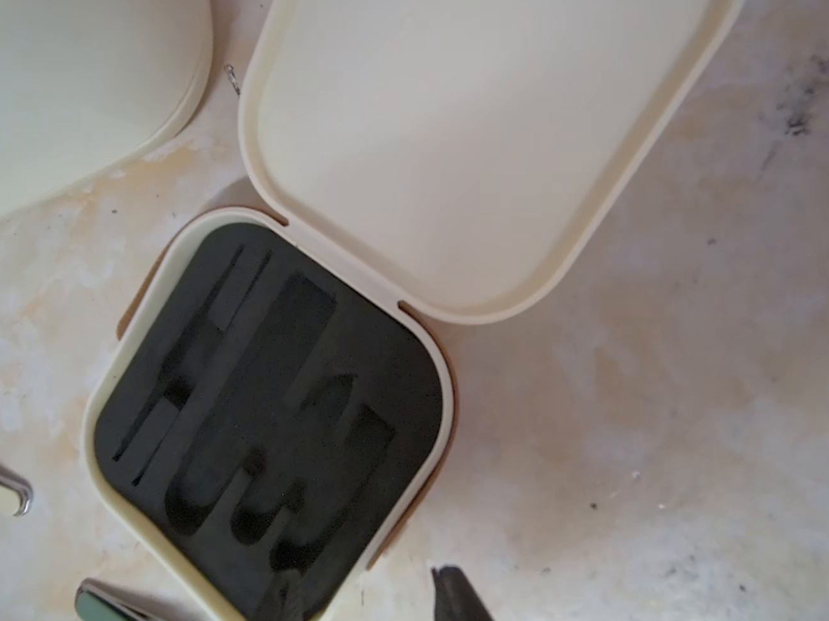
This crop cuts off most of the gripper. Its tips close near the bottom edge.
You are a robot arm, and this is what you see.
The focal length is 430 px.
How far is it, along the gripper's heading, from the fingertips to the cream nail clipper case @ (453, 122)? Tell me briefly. 0.094 m in the pointing direction.
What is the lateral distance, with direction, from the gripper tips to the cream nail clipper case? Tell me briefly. Something like 0.030 m right.
